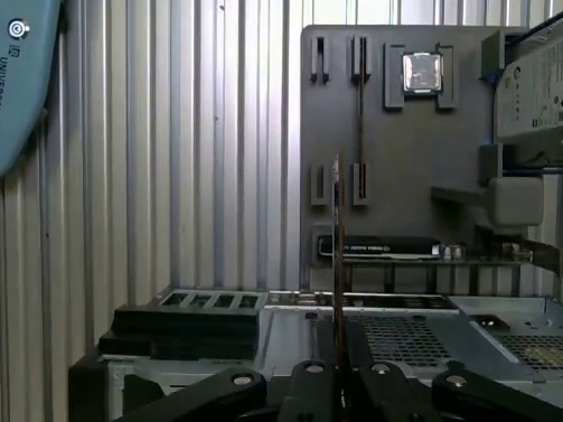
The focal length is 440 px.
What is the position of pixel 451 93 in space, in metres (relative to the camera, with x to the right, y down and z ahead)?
(0.148, -0.102, 0.374)

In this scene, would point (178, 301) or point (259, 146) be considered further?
point (259, 146)

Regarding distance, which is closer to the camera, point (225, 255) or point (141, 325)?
point (141, 325)

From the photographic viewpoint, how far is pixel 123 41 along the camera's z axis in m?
0.394

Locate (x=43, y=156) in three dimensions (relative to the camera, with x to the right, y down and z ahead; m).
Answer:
(-0.215, -0.050, 0.408)

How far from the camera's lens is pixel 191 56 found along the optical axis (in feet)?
1.289

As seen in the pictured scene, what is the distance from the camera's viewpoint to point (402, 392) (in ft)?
0.331

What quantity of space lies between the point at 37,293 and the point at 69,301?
3.1cm

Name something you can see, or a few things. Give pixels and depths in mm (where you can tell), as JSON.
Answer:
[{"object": "silver hard drive", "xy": [557, 83], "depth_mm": 286}, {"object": "ram", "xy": [335, 240]}]

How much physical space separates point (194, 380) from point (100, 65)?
29.3cm

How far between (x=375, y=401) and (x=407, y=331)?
0.736ft

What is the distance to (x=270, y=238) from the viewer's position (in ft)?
1.320

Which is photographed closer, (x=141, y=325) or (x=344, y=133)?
(x=141, y=325)

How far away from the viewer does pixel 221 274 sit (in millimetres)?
407

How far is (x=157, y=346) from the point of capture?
0.854ft

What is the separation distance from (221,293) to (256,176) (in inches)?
4.24

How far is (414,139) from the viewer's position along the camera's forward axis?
1.267 feet

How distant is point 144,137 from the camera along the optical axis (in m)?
0.400
